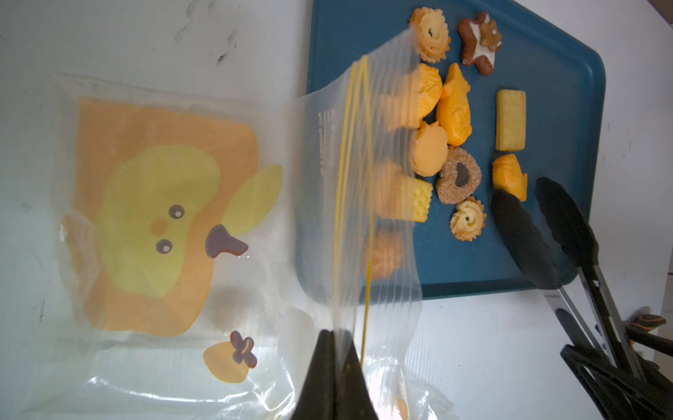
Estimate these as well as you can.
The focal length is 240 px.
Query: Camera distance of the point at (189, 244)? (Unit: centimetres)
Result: 14.5
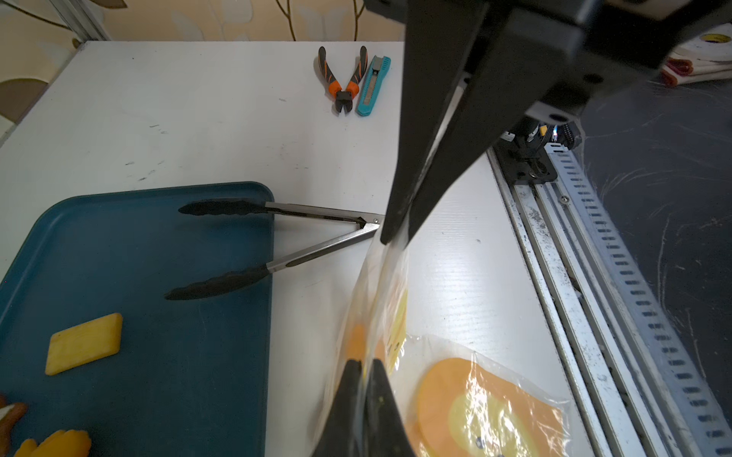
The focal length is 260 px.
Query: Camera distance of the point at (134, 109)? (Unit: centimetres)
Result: 39.7
